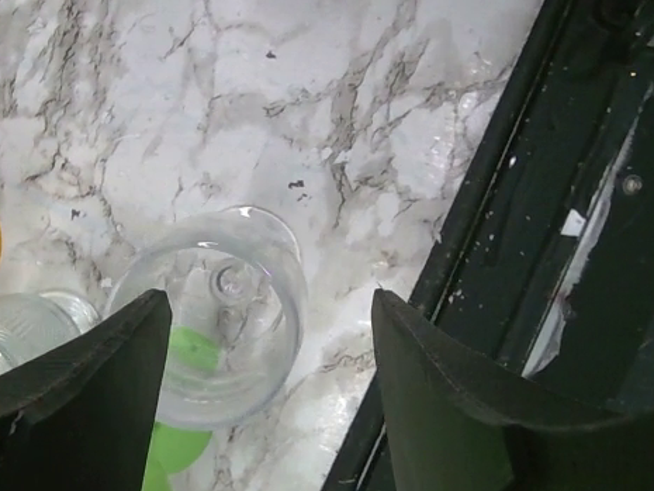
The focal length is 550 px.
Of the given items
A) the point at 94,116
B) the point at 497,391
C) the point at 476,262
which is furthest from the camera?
the point at 476,262

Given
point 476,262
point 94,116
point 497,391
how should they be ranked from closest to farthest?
point 497,391, point 94,116, point 476,262

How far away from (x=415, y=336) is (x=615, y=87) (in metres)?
0.307

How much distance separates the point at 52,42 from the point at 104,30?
0.107ft

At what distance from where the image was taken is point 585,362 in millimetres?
357

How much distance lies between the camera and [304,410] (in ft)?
1.153

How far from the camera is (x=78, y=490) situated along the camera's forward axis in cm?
8.4

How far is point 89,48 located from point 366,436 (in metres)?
0.296

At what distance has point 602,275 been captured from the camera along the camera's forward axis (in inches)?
13.88

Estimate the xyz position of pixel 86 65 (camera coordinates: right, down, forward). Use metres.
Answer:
(-0.146, -0.109, 0.322)

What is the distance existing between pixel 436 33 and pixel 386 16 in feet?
0.106

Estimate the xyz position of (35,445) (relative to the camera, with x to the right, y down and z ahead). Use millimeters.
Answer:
(-38, 26, 70)

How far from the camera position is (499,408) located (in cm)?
7.3

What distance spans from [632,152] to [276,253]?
22.8 cm

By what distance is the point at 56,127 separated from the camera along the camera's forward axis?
1.063ft

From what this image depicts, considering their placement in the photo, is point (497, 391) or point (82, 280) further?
point (82, 280)

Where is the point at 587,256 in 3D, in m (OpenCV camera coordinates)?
(0.162, 0.007, 0.351)

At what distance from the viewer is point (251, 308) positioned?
1.098ft

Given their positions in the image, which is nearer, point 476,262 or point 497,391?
point 497,391

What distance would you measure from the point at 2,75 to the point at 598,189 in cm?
37.2

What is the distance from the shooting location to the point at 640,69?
342 mm

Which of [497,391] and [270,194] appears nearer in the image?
[497,391]

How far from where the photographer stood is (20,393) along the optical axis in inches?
3.10
